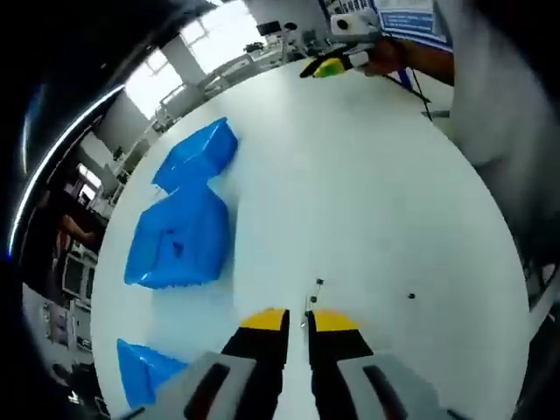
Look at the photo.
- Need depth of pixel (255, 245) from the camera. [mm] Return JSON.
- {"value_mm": 186}
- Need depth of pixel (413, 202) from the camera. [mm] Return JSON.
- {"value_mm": 147}
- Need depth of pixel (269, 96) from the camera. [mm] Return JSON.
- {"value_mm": 385}
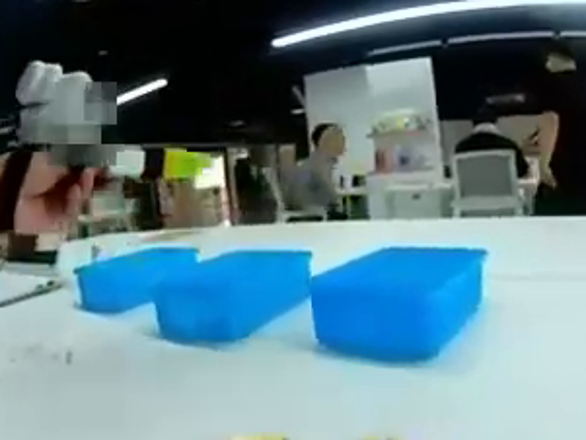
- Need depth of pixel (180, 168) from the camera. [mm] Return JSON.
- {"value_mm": 371}
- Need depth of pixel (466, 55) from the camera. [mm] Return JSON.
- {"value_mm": 4414}
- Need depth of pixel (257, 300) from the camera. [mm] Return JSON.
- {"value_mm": 392}
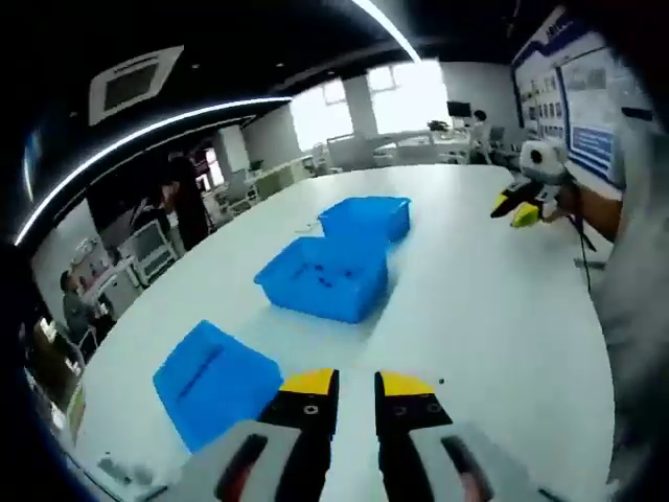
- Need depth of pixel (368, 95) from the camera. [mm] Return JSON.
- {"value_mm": 3592}
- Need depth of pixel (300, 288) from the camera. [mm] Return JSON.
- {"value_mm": 259}
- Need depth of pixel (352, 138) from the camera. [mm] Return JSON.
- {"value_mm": 2034}
